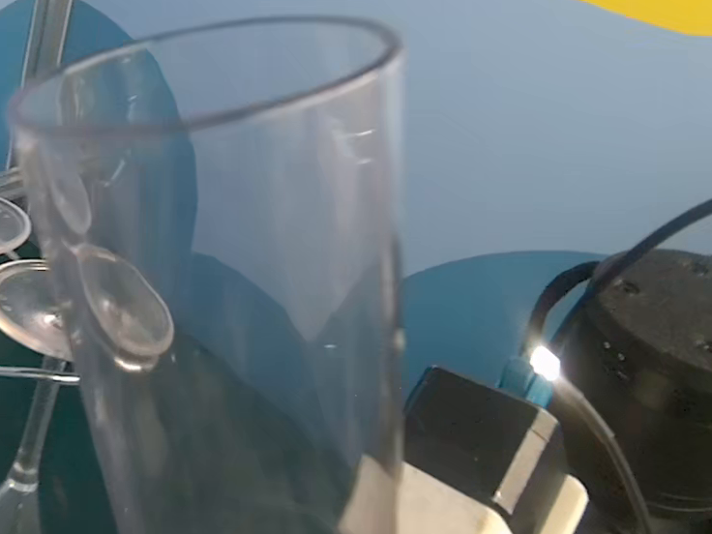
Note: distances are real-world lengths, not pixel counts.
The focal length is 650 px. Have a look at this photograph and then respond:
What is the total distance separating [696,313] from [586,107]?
1.529 feet

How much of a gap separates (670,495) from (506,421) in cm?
10.4

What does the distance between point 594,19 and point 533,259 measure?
0.213 m

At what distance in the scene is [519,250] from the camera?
0.730 metres

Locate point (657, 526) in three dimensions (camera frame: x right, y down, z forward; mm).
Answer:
(88, 76, 253)

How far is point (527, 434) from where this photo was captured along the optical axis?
164mm

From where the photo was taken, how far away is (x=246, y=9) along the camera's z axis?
71.4 cm

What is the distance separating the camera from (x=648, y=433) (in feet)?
0.782

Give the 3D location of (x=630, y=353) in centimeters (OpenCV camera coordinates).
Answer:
(7.6, 2.3, 23.5)

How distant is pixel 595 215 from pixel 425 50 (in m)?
0.211

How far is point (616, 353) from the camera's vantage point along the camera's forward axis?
23.9 centimetres

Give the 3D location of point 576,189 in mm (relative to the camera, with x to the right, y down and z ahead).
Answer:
(188, -70, 701)

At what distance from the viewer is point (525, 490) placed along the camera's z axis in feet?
0.525

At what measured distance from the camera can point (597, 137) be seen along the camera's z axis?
683 mm

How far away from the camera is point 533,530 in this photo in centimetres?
16.6

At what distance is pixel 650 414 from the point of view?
23.6cm
